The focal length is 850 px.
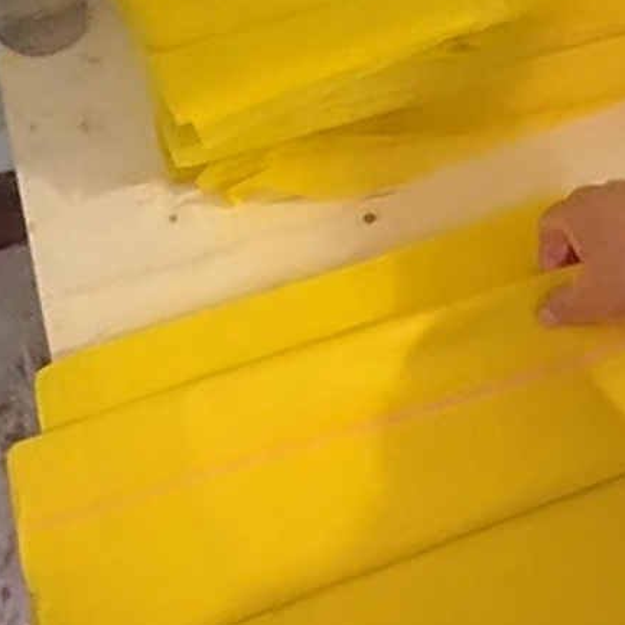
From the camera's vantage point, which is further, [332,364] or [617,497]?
[332,364]

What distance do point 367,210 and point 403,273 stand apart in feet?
0.249

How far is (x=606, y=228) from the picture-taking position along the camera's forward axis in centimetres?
42.0

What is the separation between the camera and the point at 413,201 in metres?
0.575

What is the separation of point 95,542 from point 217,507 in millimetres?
64

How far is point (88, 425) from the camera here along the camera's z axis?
479mm

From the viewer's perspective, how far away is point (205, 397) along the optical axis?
48.9 centimetres

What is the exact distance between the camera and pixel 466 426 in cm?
47.0

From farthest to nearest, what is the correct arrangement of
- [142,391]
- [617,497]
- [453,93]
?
[453,93] > [142,391] > [617,497]

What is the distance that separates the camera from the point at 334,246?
552 mm

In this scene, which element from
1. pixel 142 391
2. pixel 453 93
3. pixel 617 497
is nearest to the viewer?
pixel 617 497

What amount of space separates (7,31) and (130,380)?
31.0 cm

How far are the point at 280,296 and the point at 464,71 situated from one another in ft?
0.598

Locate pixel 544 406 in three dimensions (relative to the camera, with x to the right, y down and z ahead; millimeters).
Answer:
(130, 53, 464)

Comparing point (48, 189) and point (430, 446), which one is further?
point (48, 189)

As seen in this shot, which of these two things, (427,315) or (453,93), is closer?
(427,315)

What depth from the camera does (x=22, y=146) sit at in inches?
24.36

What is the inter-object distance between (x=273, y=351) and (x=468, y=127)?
21.2 centimetres

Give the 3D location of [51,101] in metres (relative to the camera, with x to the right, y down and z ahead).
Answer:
(-0.186, -0.151, 0.634)

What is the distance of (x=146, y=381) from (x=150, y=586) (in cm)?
11.5

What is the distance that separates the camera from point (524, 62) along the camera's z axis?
0.536 metres

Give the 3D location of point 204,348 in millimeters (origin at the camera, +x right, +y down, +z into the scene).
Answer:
(-62, 21, 503)

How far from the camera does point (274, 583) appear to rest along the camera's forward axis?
0.449m
